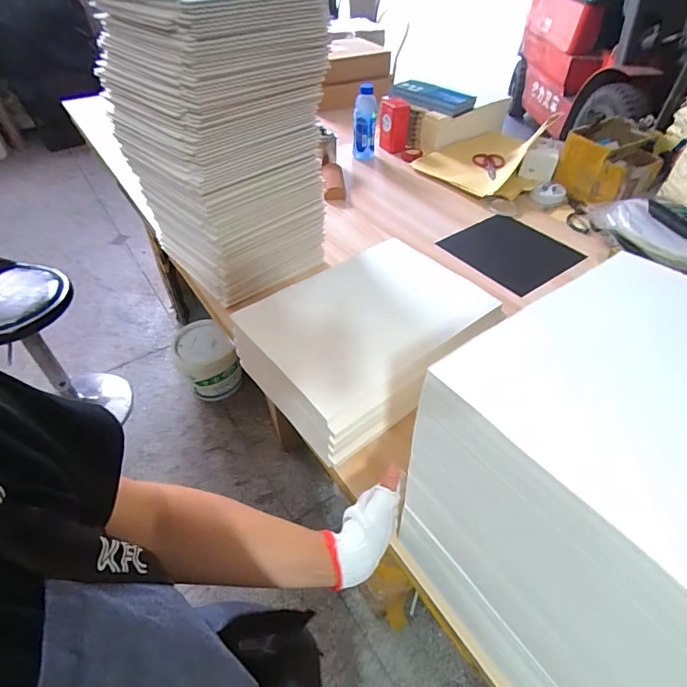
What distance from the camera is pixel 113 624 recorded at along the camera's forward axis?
0.724ft

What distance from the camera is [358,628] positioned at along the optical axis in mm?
1158

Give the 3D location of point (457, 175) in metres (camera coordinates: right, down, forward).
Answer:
(0.328, -0.483, 1.231)

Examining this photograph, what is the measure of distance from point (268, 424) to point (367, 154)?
39.25 inches

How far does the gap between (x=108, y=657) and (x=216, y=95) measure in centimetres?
66.3

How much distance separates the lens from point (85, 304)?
2013 millimetres

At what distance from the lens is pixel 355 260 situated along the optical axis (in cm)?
78.3

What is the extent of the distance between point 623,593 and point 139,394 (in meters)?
1.70

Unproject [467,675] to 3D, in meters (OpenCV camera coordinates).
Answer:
(0.316, 0.842, 1.088)

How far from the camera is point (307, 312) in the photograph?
69.8 centimetres

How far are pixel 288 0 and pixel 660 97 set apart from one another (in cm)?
234.0

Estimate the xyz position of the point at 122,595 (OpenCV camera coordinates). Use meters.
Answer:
(-0.123, 0.141, 0.239)

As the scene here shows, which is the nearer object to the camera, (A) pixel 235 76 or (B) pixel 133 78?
(A) pixel 235 76

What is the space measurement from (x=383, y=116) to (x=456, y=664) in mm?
1541

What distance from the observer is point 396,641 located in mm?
1138

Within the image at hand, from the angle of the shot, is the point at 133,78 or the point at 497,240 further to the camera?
the point at 497,240

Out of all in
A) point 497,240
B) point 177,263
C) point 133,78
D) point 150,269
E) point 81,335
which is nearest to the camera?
point 133,78

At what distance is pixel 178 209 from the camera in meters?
0.81

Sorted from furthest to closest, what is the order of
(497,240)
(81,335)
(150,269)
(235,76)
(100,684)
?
1. (150,269)
2. (81,335)
3. (497,240)
4. (235,76)
5. (100,684)

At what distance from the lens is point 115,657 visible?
21.4cm

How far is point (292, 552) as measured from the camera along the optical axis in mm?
436

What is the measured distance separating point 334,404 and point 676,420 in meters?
0.37

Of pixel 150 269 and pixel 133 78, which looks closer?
pixel 133 78
